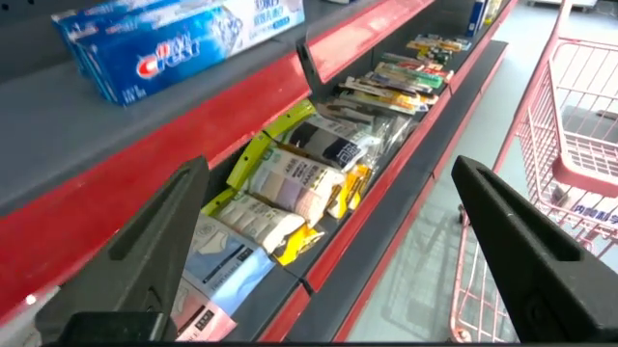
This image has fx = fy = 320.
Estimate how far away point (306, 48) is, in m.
0.28
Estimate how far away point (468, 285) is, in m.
1.08
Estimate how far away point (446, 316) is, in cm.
103.9
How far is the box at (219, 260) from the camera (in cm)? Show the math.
Real size ≈ 11.5 cm
Edge pixels: (197, 287), (241, 235)
Size in pixels = √((241 - 197)² + (287 - 235)²) = 68 px
Depth = focal length · real size / size in pixels = 320 · 11.5 / 68 = 54.1 cm
